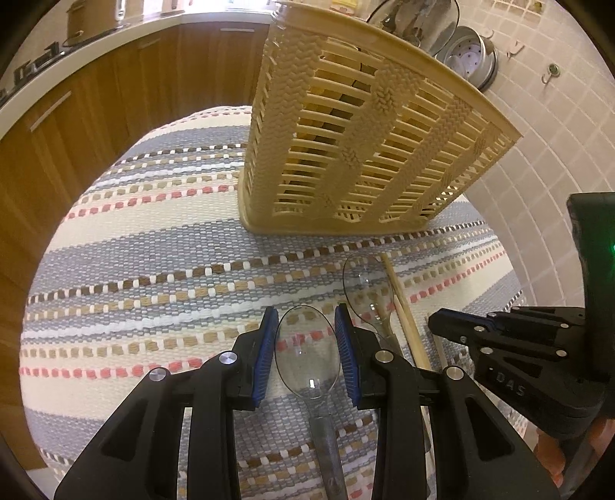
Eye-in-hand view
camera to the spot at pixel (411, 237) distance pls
About 21.4 centimetres from the camera.

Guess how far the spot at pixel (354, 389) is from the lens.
It's about 6.8 centimetres away.

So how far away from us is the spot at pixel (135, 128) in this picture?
The depth is 57.4 centimetres.

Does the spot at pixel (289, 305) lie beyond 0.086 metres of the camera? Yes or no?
Yes

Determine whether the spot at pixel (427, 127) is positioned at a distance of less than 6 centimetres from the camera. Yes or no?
No

